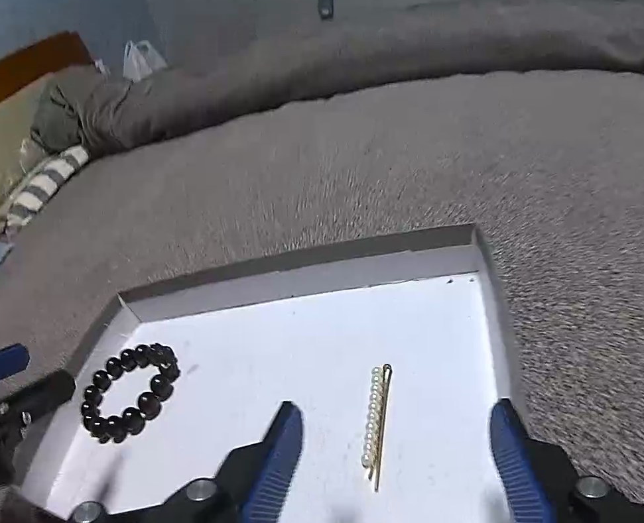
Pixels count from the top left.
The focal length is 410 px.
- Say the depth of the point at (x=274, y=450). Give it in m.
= 0.091
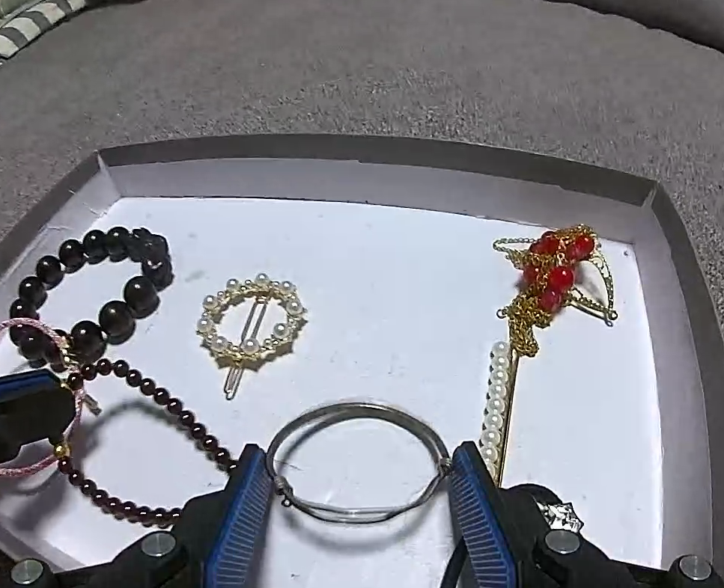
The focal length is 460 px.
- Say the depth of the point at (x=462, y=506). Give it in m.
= 0.102
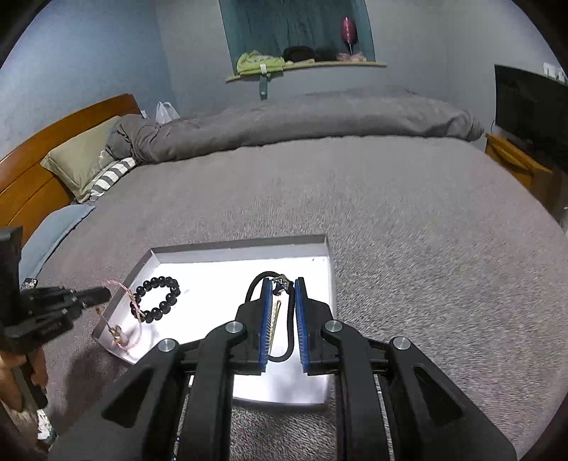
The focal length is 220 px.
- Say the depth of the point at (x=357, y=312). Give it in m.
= 0.201
